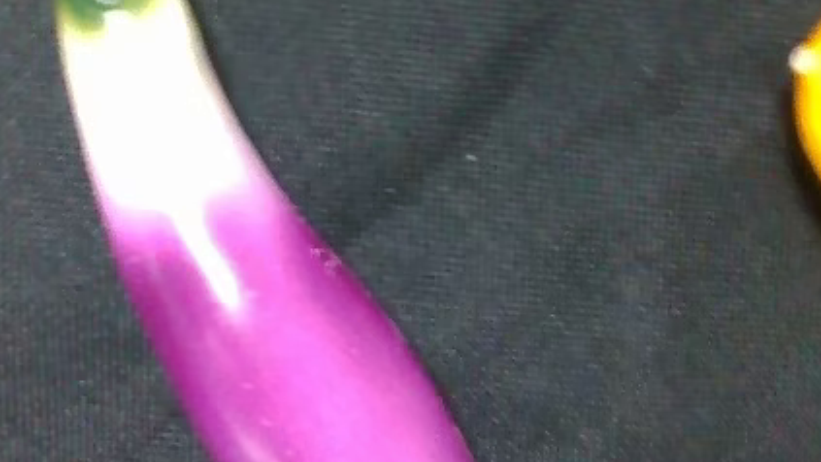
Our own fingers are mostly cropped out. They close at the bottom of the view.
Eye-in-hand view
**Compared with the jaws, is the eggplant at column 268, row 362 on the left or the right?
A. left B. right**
A.

